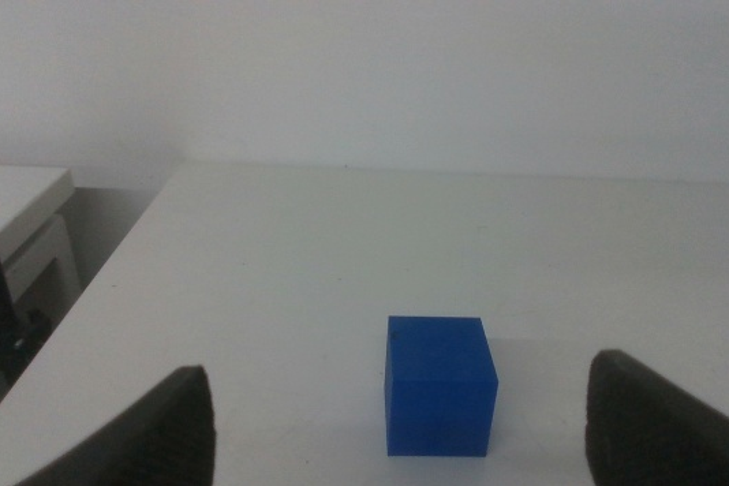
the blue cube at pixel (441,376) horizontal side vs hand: right
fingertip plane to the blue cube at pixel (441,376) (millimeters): 145
